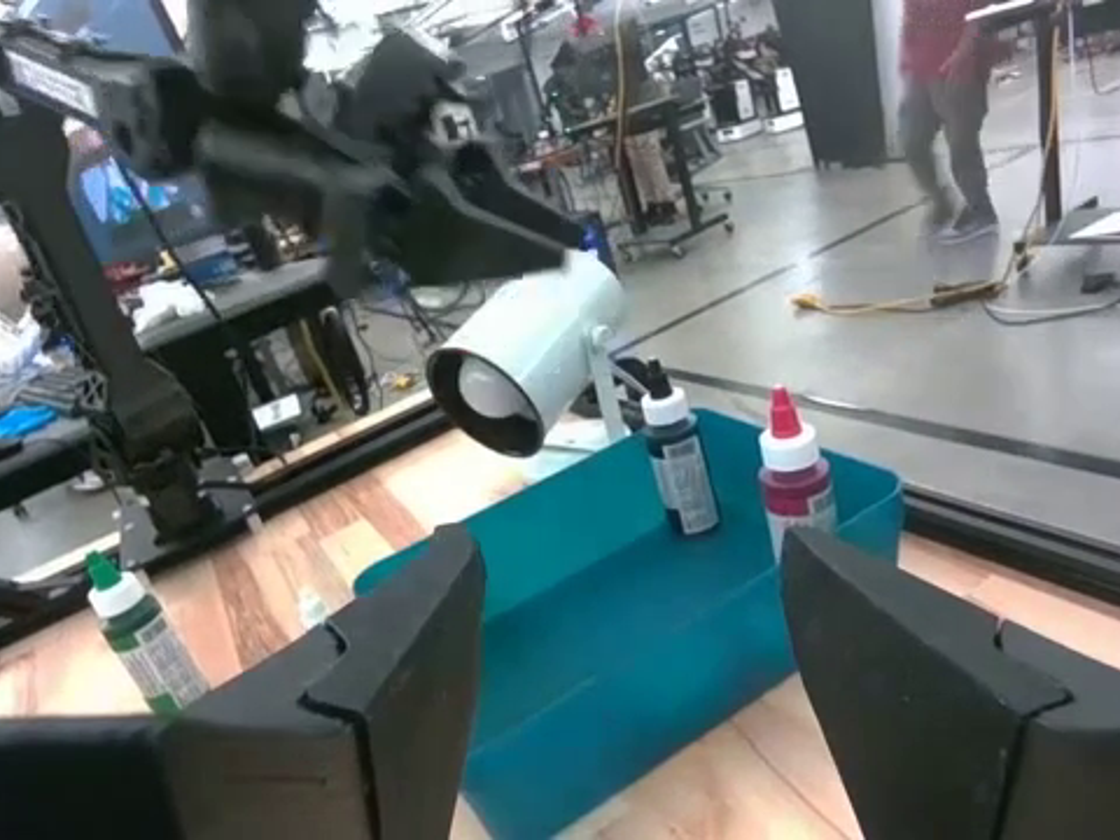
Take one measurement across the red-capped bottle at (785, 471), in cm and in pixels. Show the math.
True size ≈ 3.5 cm
Edge pixels: (758, 477), (827, 464)
Size in pixels = √((827 − 758)² + (477 − 464)²) = 70 px
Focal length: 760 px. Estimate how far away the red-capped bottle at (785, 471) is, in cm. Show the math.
Depth = focal length × true size ÷ size in pixels = 760 × 3.5 ÷ 70 = 38.0 cm
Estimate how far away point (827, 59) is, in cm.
470.5
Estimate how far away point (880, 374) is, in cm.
271.8
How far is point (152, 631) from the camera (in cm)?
46.4
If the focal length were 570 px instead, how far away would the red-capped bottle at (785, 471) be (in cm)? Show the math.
Depth = focal length × true size ÷ size in pixels = 570 × 3.5 ÷ 70 = 28.5 cm
